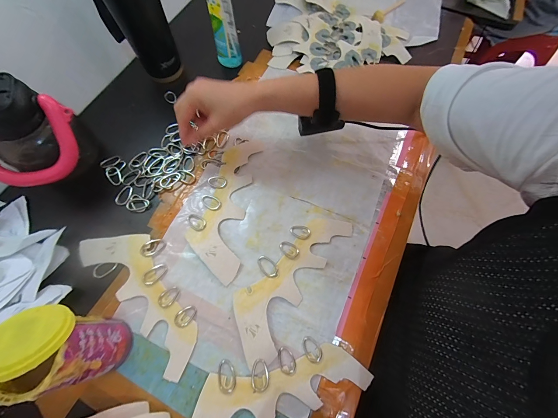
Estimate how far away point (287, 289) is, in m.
0.356
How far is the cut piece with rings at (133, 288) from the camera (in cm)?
35.7
